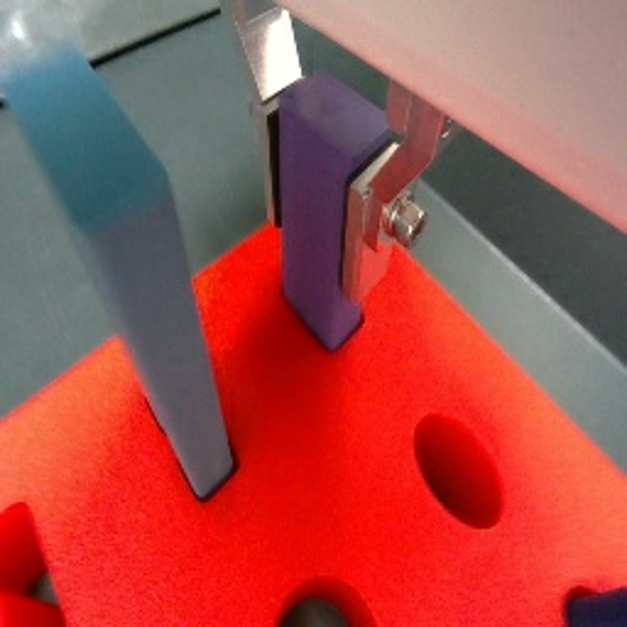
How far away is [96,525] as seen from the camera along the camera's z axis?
5.10 inches

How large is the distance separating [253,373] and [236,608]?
0.210 feet

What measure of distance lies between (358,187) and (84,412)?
0.396ft

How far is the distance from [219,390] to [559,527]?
0.437 ft

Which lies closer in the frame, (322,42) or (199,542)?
(199,542)

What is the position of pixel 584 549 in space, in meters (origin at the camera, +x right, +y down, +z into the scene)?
(0.099, 0.063, 0.135)

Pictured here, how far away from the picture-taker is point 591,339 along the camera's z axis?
0.23 m

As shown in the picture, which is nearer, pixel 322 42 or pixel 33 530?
pixel 33 530

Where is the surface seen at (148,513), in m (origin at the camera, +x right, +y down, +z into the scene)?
(-0.055, 0.052, 0.132)

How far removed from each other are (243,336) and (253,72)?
7.9 centimetres

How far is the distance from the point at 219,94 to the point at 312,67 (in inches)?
3.37

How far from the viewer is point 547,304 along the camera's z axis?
245 millimetres

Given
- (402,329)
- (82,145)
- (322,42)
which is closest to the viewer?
(82,145)

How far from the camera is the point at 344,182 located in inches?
4.97

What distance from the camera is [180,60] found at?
34.5 centimetres

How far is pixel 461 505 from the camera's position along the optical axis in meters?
0.16

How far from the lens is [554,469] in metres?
0.15

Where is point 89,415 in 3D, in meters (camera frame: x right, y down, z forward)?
(-0.084, 0.029, 0.146)

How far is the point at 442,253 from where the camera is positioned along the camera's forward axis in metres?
0.26

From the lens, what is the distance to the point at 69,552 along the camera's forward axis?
0.411 ft

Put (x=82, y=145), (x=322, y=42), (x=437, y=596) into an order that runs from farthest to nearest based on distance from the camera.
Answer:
1. (x=322, y=42)
2. (x=437, y=596)
3. (x=82, y=145)

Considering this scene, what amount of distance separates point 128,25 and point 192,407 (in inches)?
13.57
